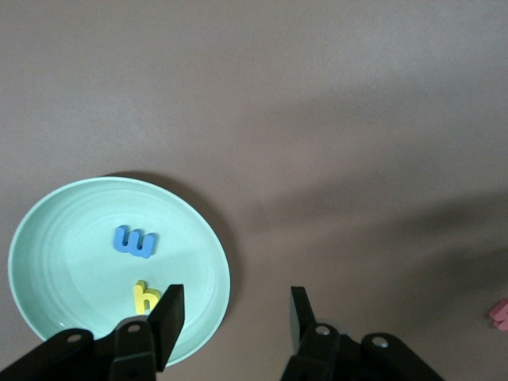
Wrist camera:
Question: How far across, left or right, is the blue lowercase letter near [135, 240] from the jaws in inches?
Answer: left: 4.1

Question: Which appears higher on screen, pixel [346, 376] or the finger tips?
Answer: the finger tips

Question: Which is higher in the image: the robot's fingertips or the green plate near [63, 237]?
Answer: the green plate near [63, 237]

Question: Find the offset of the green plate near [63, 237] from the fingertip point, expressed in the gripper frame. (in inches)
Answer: left: 6.8, up: 0.4, forward: 5.0

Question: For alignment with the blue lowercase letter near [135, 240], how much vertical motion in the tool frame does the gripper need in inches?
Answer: up: 0.3

